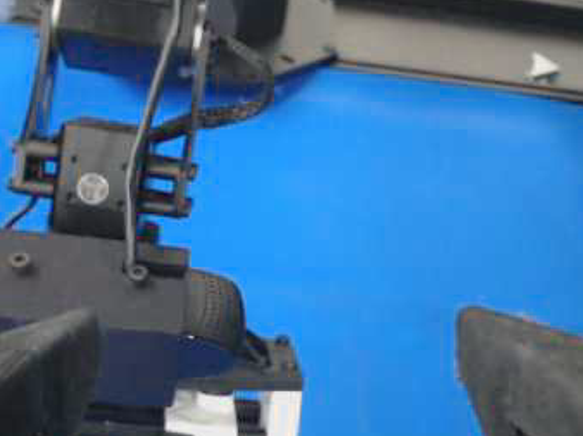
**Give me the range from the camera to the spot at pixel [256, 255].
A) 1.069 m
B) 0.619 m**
B

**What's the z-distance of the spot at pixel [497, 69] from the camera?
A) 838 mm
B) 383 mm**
A

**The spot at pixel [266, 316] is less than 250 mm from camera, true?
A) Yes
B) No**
B

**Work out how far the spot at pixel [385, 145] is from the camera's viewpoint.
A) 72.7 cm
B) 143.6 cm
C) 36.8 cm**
A

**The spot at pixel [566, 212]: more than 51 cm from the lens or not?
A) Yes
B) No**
A

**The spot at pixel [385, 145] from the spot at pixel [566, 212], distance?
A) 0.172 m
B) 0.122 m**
B

